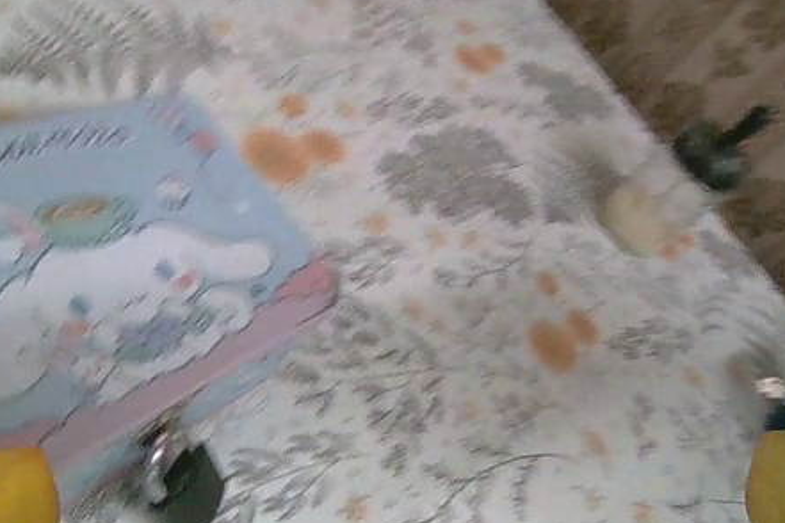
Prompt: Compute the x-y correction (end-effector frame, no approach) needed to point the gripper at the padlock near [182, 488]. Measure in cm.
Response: In the plane normal to the approach direction, the tool must move to align with the padlock near [182, 488] by 8.0 centimeters left and 13.3 centimeters down.

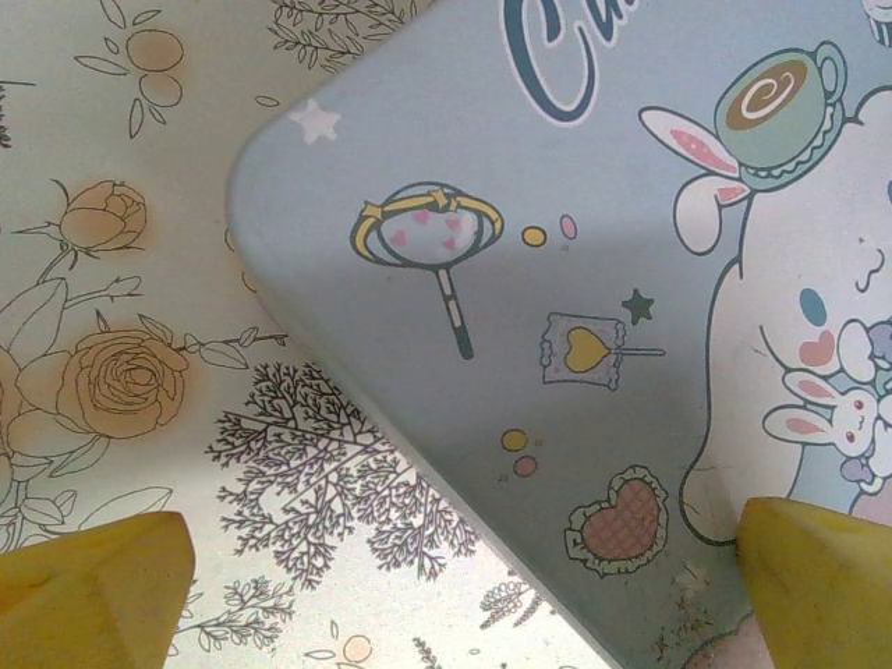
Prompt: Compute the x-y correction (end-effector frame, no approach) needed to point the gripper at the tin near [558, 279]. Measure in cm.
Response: In the plane normal to the approach direction, the tool must move to align with the tin near [558, 279] by 1.4 centimeters right and 4.3 centimeters up.

